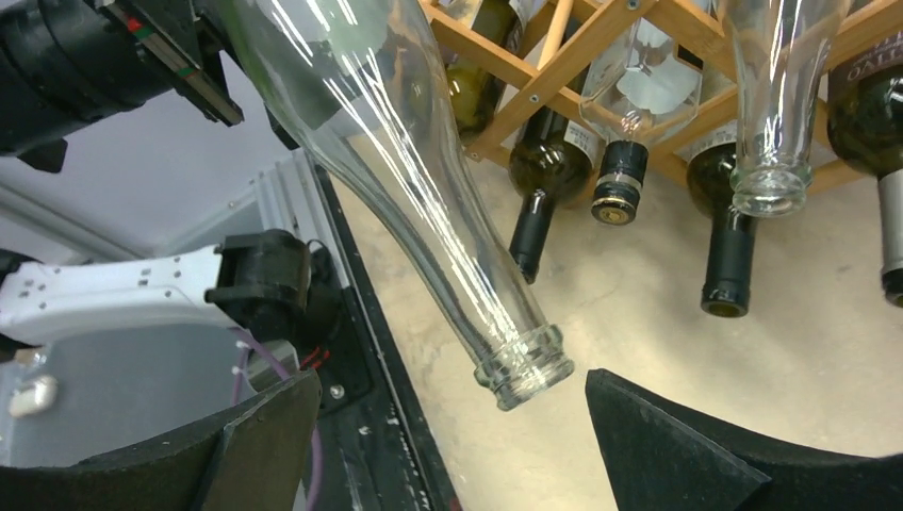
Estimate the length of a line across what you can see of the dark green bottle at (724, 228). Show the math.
Real size: about 13.5 cm
Edges: (714, 131), (734, 316)
Size in pixels = sqrt((734 - 714)^2 + (316 - 131)^2) = 186 px
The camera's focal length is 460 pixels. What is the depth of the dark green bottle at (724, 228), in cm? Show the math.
Distance from the camera = focal length * real size / size in pixels = 460 * 13.5 / 186 = 33.4 cm
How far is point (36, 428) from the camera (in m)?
0.602
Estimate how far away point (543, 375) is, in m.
0.143
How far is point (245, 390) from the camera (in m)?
0.513
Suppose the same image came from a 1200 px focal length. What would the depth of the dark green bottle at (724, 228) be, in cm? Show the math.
Distance from the camera = focal length * real size / size in pixels = 1200 * 13.5 / 186 = 87.1 cm
